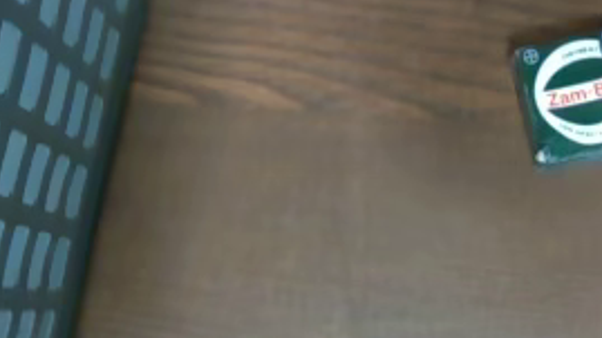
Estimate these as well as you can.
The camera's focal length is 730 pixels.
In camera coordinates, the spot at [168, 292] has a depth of 16 inches.
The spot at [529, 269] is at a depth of 15 inches.
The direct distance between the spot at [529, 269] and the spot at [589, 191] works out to 2 inches.
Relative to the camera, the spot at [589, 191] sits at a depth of 15 inches.
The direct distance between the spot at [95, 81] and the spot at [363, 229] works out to 6 inches.
